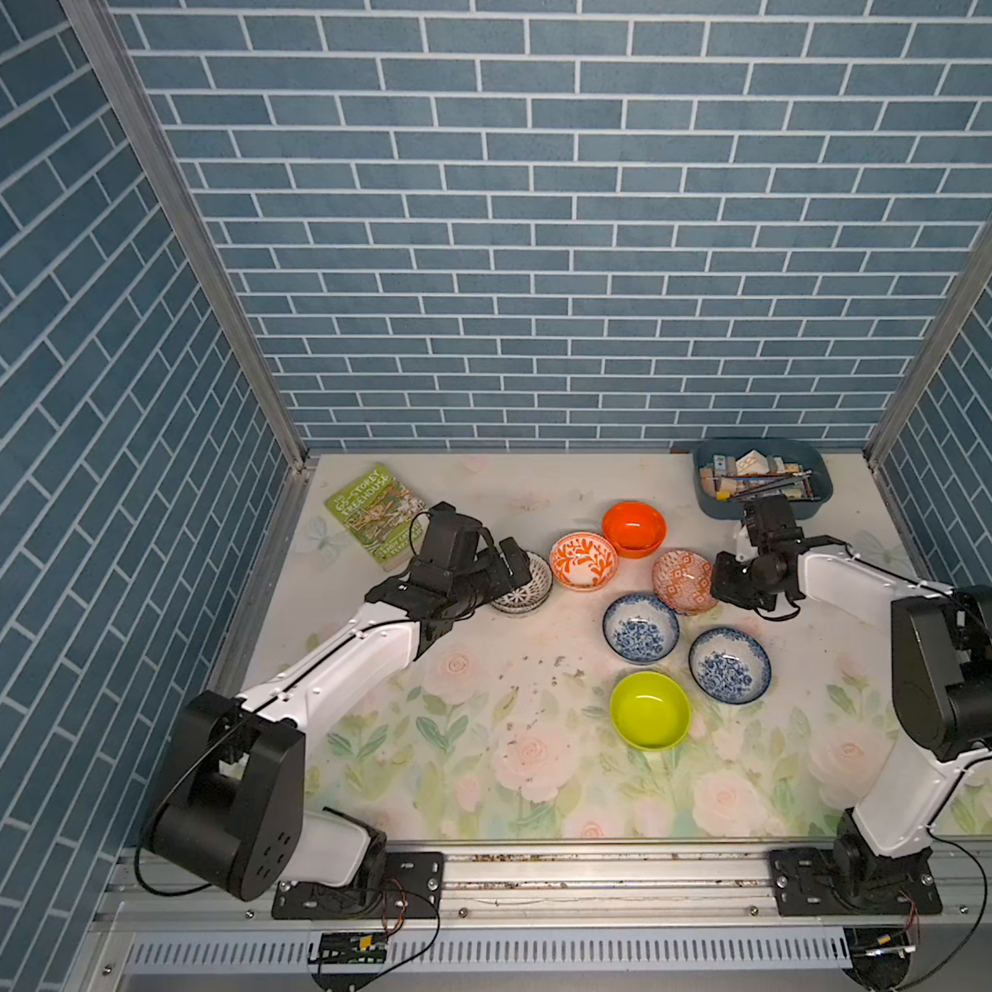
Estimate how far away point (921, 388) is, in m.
1.121
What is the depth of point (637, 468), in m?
1.216
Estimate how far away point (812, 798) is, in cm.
82.6
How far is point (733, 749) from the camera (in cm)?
86.4
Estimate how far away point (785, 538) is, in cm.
79.6
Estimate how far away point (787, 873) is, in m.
0.753
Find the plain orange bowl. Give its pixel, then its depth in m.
(632, 529), 1.086 m
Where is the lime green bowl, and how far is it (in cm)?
(652, 711), 89.3 cm
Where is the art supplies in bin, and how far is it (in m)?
(753, 475), 1.167 m
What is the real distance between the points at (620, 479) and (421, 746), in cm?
60.5
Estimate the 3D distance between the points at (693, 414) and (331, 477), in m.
0.720
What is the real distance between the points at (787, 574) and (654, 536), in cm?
34.4
